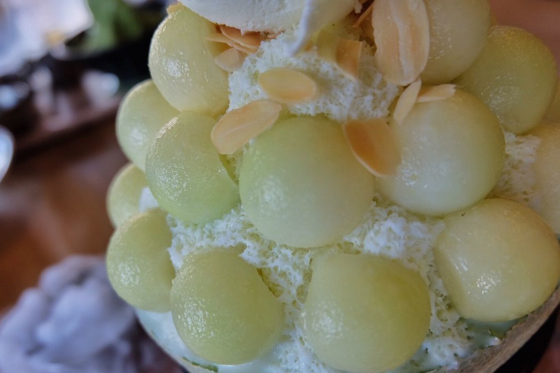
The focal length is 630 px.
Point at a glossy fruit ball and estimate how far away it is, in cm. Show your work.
Location: (303, 184)
Edge pixels: (258, 138), (352, 229)
Apparent span = sqrt((352 - 258)^2 + (229 - 138)^2) = 131 px
Actual span: about 2.9 cm
Depth = focal length * actual span / apparent span = 630 * 2.9 / 131 = 13.9 cm
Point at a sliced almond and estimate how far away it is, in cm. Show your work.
Location: (244, 125)
Edge pixels: (213, 144), (279, 104)
Apparent span = sqrt((279 - 213)^2 + (144 - 104)^2) = 77 px
Actual span: about 1.8 cm
Depth = focal length * actual span / apparent span = 630 * 1.8 / 77 = 14.7 cm
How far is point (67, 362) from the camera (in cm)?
24.4
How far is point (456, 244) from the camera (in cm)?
14.1
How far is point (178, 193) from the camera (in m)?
0.154
